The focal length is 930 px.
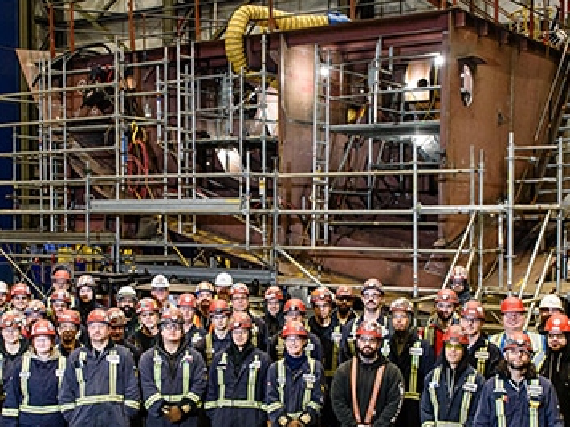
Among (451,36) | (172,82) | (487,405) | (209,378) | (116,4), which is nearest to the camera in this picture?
(487,405)

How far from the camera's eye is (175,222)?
1551 centimetres

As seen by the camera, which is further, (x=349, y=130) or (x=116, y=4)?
(x=116, y=4)

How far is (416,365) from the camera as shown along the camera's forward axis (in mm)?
8203

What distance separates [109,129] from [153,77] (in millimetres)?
1322

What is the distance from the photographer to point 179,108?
53.7ft

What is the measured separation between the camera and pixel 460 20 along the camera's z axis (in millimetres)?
13634

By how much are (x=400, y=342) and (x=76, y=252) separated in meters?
9.56

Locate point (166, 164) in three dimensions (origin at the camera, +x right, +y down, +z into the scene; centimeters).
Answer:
(-196, -80, 1547)

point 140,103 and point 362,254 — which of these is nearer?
point 362,254

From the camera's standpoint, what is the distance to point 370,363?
7.53 m

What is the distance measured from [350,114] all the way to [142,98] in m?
4.14

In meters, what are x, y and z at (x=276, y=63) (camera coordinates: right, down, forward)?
(-0.13, -2.43, 15.42)

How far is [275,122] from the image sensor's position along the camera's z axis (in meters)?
16.2

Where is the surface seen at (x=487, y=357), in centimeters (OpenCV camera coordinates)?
(165, 117, 759)

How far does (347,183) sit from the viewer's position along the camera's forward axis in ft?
50.7

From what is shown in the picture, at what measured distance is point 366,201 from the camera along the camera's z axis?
15.7 metres

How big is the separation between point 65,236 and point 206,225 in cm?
234

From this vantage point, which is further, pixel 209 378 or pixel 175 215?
pixel 175 215

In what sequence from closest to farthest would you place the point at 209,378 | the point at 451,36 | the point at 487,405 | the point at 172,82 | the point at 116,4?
1. the point at 487,405
2. the point at 209,378
3. the point at 451,36
4. the point at 172,82
5. the point at 116,4

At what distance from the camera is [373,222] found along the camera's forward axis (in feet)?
45.5

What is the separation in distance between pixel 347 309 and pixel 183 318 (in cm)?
191

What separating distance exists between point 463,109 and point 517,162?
2251 millimetres
